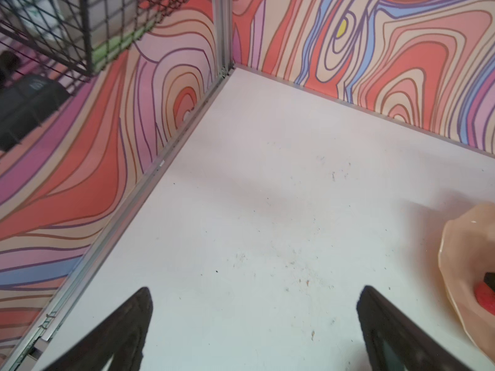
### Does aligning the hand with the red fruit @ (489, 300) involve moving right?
yes

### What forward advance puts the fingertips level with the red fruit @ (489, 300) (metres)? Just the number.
0.141

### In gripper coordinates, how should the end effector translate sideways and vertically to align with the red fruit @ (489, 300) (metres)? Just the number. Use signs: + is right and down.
0.364, 0.206

